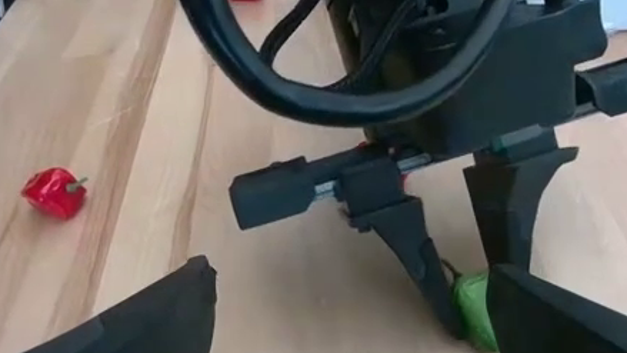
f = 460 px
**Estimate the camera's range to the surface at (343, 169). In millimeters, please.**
184 mm.

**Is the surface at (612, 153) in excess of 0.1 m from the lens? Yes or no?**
Yes.

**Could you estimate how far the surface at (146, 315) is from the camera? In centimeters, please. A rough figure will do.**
7 cm.

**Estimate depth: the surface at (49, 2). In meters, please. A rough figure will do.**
0.49 m.

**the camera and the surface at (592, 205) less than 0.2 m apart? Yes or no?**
No.

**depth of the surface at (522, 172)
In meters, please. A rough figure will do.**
0.19 m.

